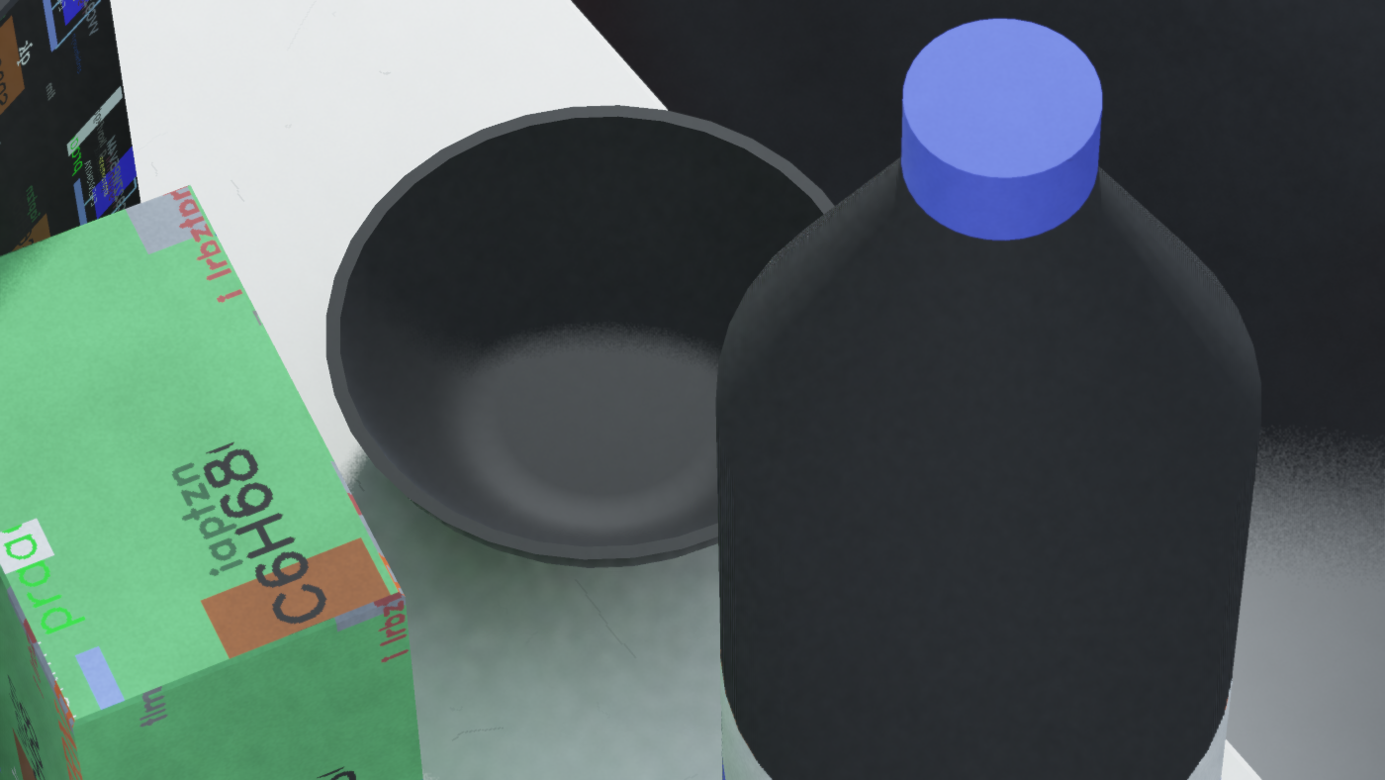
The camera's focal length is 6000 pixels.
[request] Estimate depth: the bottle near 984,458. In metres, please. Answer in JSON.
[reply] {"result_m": 0.928}
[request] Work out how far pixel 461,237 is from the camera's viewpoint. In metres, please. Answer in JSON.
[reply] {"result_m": 1.252}
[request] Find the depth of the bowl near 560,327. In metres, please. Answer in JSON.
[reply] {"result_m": 1.255}
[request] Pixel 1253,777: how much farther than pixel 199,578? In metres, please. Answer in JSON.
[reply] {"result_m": 0.180}
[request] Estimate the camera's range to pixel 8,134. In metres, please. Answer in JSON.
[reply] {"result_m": 1.072}
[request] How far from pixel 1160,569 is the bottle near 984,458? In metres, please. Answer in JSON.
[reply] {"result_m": 0.038}
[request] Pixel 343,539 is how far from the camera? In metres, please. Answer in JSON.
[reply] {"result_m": 1.020}
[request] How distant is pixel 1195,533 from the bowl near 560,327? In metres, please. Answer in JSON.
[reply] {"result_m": 0.326}
